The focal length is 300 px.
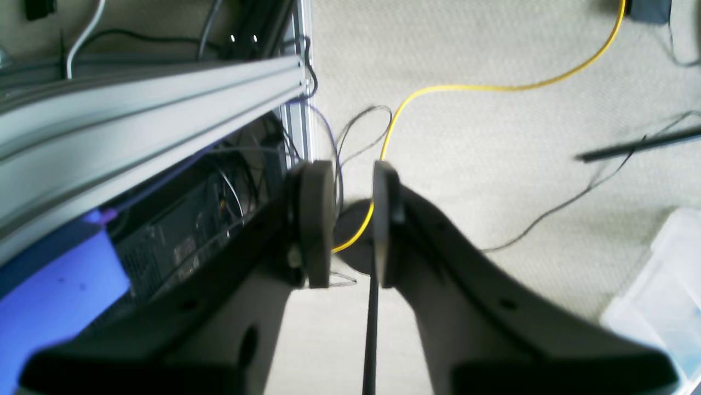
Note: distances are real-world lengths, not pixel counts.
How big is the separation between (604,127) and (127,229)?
85.9 centimetres

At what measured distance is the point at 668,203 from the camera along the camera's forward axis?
644 millimetres

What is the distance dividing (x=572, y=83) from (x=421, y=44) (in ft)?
0.961

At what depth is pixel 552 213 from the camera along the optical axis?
69.0 centimetres

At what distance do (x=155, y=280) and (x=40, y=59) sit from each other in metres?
0.556

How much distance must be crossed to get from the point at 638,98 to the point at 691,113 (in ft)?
0.356

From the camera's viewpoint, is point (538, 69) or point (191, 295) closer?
point (191, 295)

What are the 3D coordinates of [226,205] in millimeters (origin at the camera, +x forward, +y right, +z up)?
(677, -281, -17)

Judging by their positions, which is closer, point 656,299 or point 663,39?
point 663,39

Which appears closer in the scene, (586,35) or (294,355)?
(586,35)

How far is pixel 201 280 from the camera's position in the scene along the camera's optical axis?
66 mm

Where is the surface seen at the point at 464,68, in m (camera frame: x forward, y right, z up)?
(0.571, 0.216, 0.246)

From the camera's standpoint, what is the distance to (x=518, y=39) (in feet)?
1.765

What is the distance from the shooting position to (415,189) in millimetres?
704

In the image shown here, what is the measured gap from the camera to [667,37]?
0.507 meters

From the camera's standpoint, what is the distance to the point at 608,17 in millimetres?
505

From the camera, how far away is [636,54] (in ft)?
1.724

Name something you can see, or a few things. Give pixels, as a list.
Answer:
- yellow cable [493,88]
